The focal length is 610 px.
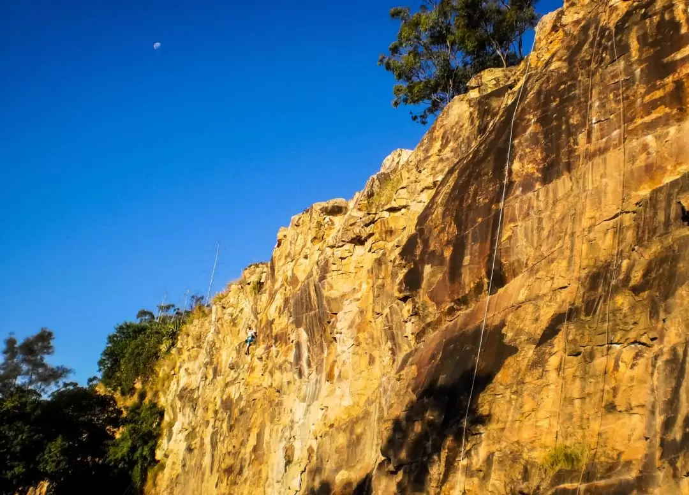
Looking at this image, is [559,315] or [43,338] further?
[43,338]

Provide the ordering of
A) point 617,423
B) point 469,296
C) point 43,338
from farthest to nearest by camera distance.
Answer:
1. point 43,338
2. point 469,296
3. point 617,423

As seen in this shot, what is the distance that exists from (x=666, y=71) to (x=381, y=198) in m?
10.9

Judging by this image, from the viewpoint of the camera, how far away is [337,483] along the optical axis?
1759cm

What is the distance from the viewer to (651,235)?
1138cm

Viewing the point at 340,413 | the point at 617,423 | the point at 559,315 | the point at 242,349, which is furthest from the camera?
the point at 242,349

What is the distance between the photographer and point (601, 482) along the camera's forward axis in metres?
9.96

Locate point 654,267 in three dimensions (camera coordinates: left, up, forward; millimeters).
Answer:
(-5623, -365, 11008)

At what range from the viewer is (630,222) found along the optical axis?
39.4 feet

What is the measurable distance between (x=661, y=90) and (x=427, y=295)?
7.44 metres

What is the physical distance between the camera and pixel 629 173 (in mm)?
12578

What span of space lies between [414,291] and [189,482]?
807 inches

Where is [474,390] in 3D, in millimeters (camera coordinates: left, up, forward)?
(-2819, -3096, 13164)

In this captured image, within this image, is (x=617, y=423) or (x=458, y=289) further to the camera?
(x=458, y=289)

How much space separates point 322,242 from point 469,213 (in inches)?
444

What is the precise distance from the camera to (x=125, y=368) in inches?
1795

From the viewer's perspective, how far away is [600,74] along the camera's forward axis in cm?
1427

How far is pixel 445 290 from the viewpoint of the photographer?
16.0m

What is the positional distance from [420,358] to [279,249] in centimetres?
1532

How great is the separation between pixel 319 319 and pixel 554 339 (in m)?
11.6

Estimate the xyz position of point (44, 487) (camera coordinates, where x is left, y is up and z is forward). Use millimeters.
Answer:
(17993, -14398, 36344)

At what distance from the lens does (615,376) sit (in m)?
10.9

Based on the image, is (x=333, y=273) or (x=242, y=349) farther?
(x=242, y=349)
